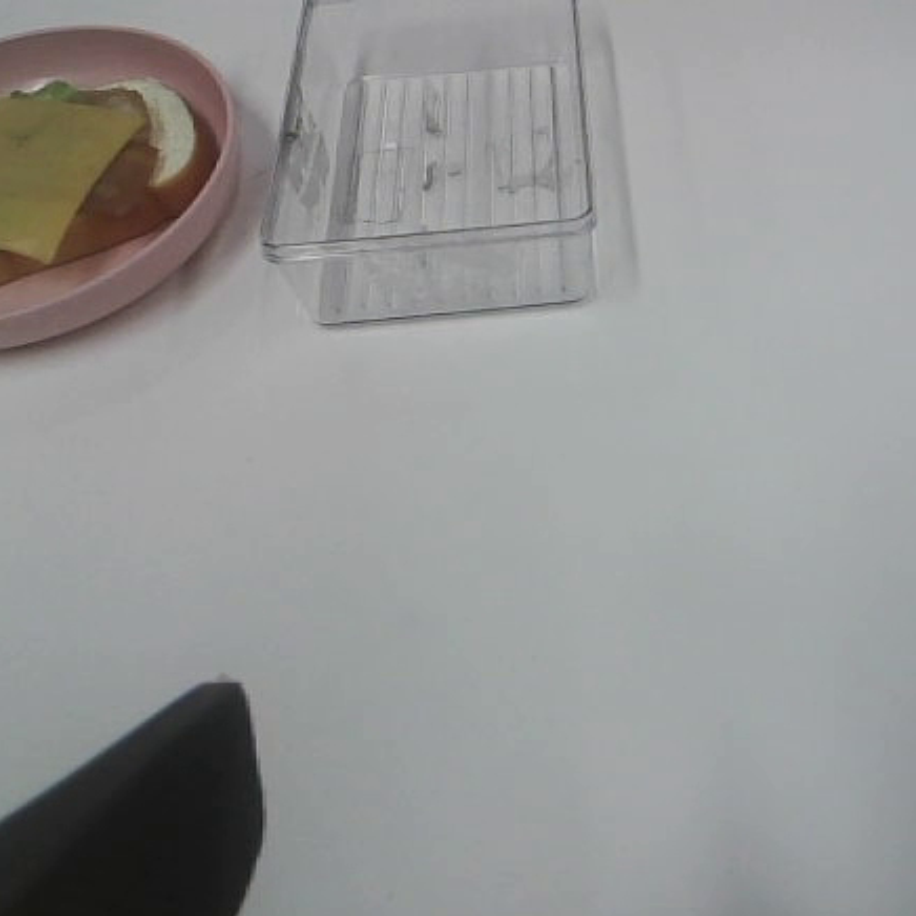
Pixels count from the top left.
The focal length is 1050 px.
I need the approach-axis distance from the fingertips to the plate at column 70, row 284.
0.37m
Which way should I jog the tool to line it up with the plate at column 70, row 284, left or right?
Left
